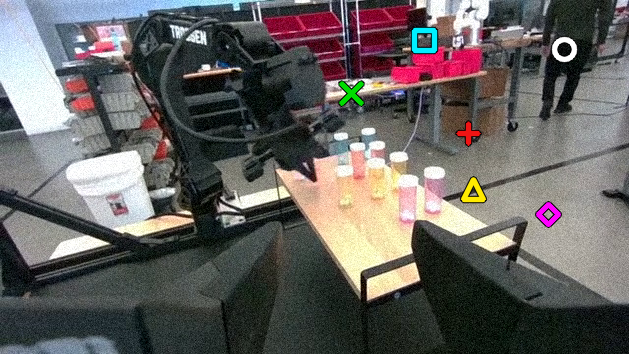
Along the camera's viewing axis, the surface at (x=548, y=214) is 2.1 m out.
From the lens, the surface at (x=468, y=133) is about 3.4 m away.
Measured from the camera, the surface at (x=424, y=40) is 3.2 m away.
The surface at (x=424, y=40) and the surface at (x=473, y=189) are 1.7 m apart.
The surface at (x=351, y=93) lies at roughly 2.6 m from the camera.
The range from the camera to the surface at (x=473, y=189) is 2.5 m.
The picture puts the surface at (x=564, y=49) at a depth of 3.1 m.
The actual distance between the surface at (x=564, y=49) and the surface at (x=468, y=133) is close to 1.2 m.
